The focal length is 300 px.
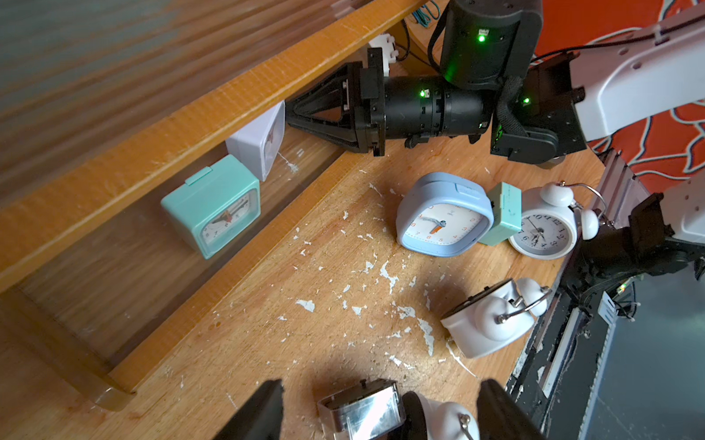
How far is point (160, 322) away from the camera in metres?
0.250

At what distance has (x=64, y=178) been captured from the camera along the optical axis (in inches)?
4.93

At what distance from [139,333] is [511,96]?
356mm

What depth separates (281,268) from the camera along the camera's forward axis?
0.295 meters

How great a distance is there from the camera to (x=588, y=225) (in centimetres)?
33.5

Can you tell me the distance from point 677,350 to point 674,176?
33.4 cm

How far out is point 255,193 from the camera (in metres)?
0.239

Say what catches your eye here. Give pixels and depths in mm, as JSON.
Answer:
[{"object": "teal cube clock", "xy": [216, 206], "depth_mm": 217}, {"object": "dark cube clock", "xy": [360, 413], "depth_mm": 223}]

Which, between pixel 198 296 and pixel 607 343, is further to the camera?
pixel 607 343

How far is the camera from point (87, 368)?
0.668 ft

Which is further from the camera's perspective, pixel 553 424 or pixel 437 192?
pixel 553 424

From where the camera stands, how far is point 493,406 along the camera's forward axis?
3.13 inches

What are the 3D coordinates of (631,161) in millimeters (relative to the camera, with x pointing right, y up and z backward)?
(620, 123, -611)

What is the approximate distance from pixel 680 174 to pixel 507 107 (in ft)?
2.035

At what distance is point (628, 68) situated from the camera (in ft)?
0.724

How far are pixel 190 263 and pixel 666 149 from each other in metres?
0.853

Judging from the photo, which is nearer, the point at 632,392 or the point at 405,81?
the point at 405,81

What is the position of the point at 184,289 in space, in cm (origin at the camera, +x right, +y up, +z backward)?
(-14.0, -5.5, -26.3)
